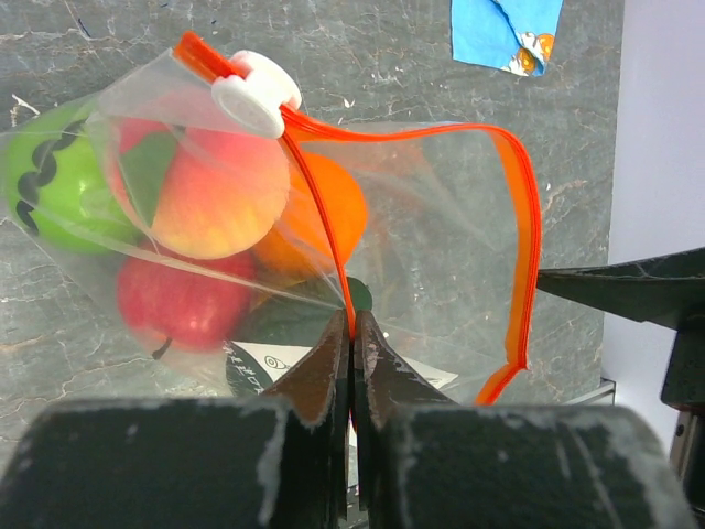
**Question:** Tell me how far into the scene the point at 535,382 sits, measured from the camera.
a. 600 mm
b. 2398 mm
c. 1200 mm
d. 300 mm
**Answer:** a.

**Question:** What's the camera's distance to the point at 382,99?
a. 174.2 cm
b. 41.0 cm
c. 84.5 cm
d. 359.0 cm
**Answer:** b.

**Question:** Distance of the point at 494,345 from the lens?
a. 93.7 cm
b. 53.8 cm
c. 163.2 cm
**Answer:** b.

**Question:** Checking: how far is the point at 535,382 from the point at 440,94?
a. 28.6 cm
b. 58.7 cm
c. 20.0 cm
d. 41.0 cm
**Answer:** d.

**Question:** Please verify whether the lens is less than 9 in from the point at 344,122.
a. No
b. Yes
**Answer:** a.

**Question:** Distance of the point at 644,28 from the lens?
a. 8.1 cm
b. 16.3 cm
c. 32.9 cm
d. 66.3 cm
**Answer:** d.

